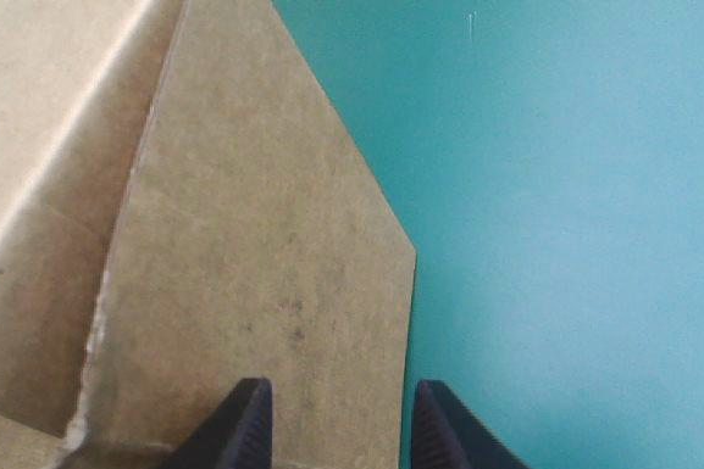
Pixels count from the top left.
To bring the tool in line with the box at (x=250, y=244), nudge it left.
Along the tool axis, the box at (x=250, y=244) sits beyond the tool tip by one inch.
